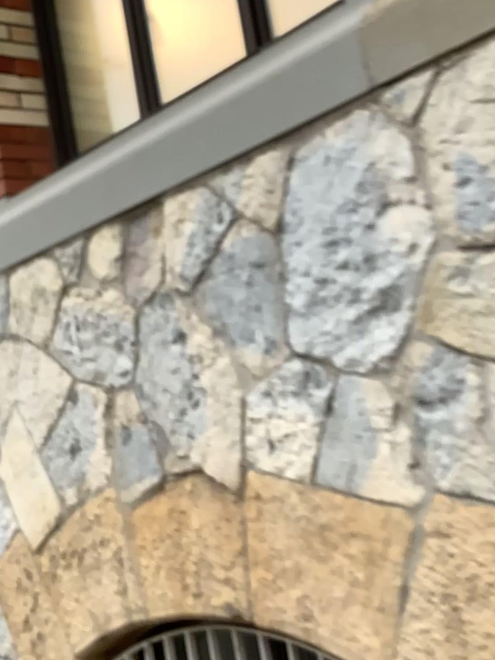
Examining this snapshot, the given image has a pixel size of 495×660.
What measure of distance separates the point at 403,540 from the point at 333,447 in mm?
271

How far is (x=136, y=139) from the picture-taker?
2.99m

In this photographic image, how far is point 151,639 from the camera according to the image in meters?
3.14

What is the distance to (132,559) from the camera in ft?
10.1

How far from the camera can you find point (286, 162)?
2.51m

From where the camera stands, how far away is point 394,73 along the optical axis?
2248 mm

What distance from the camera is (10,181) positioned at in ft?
12.5

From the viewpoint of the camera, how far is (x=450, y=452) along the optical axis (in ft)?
7.24

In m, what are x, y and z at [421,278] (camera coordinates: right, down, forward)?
(0.38, -0.11, 2.23)

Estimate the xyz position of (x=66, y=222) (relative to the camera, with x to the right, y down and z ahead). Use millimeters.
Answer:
(-591, -349, 3248)

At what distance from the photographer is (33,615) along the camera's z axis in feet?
11.4

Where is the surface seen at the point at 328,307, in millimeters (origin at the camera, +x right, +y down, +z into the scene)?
(194, -55, 2423)

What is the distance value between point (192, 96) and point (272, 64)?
0.36 meters

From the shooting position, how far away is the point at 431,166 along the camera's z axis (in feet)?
7.19

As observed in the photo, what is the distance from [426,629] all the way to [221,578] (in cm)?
69
